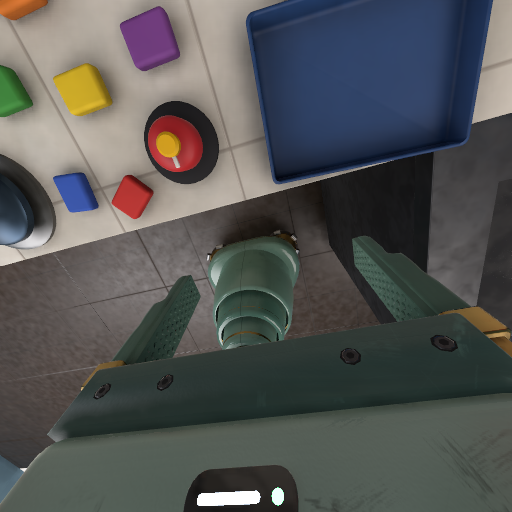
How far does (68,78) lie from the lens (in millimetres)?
250

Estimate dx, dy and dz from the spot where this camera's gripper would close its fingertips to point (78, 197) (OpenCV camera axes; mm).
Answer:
(-261, -92, 158)

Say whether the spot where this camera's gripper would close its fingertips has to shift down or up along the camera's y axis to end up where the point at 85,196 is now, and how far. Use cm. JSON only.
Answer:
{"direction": "up", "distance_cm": 9.3}

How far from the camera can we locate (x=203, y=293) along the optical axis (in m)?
1.473

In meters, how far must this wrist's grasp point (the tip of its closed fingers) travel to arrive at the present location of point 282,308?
0.707

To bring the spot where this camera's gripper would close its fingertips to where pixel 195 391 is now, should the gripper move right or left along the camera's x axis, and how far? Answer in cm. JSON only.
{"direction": "left", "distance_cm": 2.5}

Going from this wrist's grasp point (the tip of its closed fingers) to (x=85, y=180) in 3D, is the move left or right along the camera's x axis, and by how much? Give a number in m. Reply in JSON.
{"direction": "left", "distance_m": 0.250}

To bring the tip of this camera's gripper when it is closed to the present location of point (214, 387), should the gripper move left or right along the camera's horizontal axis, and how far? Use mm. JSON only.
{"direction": "left", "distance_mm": 20}

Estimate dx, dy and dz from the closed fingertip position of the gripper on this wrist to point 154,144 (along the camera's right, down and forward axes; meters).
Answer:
(-0.127, -0.138, 0.101)

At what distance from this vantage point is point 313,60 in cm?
24.3

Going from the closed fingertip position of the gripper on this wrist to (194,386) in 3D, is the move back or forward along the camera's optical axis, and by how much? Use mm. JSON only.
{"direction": "back", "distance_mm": 94}

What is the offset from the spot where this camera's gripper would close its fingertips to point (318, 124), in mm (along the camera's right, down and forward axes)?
(67, -170, 116)

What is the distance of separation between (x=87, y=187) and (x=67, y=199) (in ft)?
0.110

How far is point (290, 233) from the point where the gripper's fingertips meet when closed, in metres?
1.043

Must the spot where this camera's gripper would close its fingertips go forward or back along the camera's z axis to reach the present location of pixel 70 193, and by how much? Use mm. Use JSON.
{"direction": "forward", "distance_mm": 156}

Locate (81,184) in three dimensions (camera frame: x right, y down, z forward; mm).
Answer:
(-242, -99, 304)

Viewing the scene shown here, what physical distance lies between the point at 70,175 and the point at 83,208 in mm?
45

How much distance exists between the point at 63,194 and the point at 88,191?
0.109 ft

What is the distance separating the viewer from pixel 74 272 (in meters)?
1.452

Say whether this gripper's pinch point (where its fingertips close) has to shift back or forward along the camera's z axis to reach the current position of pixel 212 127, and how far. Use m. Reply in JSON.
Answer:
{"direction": "forward", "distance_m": 0.121}
